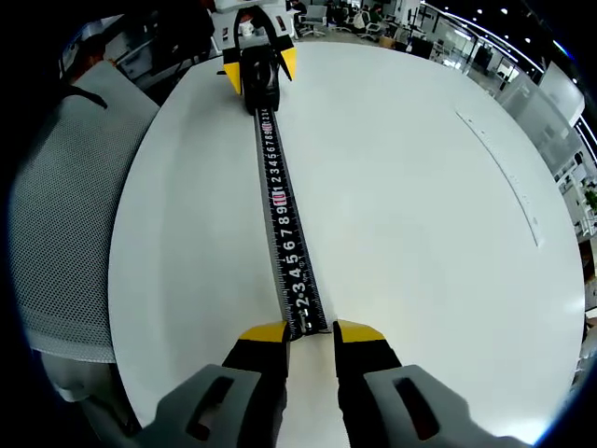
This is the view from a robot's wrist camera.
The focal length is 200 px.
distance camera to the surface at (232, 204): 16.4 cm.
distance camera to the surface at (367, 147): 19.5 cm.
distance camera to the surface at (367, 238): 15.3 cm.
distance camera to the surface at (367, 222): 15.9 cm.
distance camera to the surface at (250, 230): 15.5 cm.
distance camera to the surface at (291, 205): 15.5 cm.
